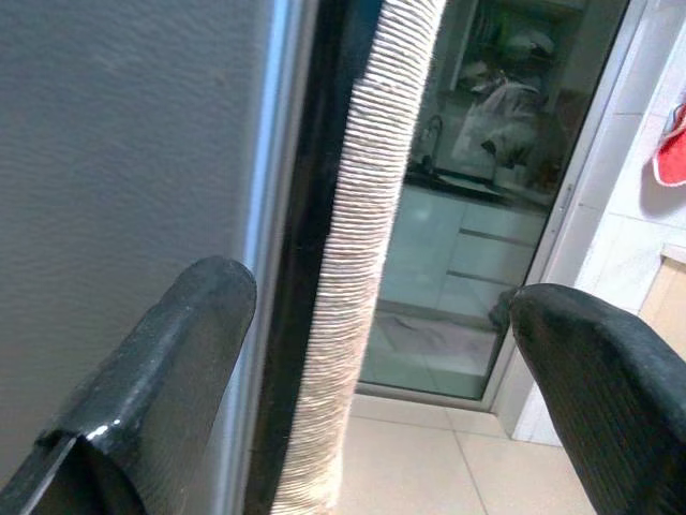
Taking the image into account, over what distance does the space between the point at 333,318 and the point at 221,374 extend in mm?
49

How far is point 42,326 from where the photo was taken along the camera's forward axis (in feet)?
0.429

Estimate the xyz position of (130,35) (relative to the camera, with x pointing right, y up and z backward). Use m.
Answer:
(-0.052, 0.055, -0.102)

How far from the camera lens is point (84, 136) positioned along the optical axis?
0.110 m

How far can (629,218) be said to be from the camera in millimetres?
1111

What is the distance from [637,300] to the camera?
1.193 m

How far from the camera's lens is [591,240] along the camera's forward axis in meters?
1.127

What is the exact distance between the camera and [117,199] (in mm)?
118

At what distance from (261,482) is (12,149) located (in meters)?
0.124

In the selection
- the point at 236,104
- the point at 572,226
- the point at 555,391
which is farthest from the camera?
the point at 572,226

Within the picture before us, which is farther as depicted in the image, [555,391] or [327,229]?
[327,229]

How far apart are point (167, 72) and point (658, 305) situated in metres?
1.392

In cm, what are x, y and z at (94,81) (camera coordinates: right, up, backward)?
(-6.2, 4.5, -10.5)

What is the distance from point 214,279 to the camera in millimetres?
88

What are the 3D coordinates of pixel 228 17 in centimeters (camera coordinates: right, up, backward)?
(-2.9, 6.0, -10.4)

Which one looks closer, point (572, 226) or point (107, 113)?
point (107, 113)

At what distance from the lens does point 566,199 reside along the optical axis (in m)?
1.167

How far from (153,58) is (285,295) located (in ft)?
0.224

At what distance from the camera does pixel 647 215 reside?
1.112m

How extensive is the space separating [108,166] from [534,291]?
0.110 m

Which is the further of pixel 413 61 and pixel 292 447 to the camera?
pixel 292 447

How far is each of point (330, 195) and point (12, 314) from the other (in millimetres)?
101

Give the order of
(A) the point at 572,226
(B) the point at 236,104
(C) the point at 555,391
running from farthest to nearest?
(A) the point at 572,226
(B) the point at 236,104
(C) the point at 555,391
